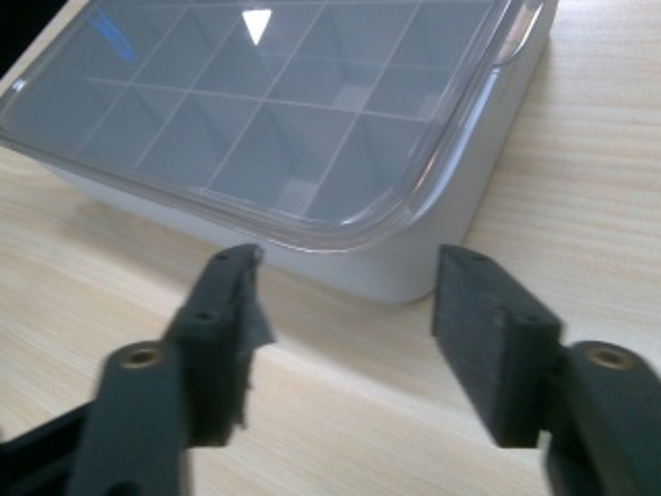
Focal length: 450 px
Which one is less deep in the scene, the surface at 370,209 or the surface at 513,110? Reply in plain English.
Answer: The surface at 370,209 is nearer.
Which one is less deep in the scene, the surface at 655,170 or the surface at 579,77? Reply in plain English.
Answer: The surface at 655,170 is nearer.
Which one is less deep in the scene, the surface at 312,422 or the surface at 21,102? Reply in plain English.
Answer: The surface at 312,422 is nearer.
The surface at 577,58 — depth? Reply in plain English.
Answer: 26.9 cm or so.
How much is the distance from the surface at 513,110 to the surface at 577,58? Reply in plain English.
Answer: Around 6.2 cm, point to point.
